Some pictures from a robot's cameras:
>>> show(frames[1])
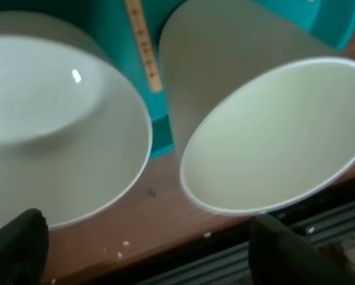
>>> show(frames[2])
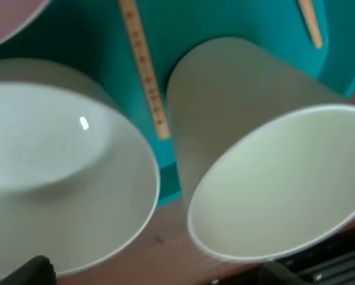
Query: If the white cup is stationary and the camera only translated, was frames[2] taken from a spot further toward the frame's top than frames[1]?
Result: yes
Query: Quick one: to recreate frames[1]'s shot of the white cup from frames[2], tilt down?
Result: yes
